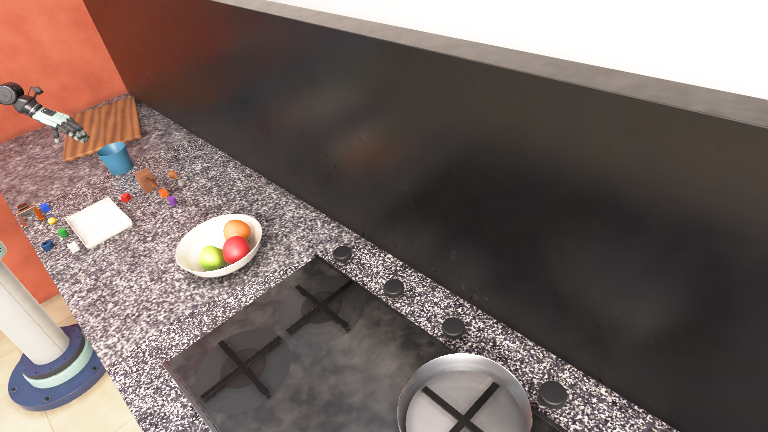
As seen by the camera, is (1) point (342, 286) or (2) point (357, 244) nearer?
(1) point (342, 286)

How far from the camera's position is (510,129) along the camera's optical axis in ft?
2.777

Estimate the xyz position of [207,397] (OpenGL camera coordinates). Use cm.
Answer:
(-39.8, -41.0, -111.1)

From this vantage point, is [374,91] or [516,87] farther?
[374,91]

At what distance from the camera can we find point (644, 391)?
3.103 ft

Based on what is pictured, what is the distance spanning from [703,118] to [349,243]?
1026 mm

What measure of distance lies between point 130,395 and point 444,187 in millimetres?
885

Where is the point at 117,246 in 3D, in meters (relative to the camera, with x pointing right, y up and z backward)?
(-0.883, -0.101, -1.630)

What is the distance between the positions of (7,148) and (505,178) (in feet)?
8.196

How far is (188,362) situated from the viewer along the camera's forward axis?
1.204 meters

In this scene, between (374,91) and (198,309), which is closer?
(374,91)

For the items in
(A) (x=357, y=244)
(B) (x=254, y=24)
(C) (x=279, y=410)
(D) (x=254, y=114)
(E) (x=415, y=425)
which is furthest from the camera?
(D) (x=254, y=114)

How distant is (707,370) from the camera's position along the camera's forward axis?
31.88 inches

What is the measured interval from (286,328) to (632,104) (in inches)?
36.56

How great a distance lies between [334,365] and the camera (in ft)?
3.740

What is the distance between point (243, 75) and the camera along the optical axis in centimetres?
150.7

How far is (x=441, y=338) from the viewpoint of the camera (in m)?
1.172

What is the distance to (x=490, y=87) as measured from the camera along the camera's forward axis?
2.723ft

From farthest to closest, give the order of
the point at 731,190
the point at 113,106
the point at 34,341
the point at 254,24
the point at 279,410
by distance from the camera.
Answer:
the point at 113,106, the point at 34,341, the point at 254,24, the point at 279,410, the point at 731,190

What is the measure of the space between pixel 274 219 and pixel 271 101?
390mm

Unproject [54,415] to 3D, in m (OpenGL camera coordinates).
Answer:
(-1.493, -0.904, -2.230)

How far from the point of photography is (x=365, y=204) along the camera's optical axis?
1.370 m

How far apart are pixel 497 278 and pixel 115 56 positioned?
2312 mm
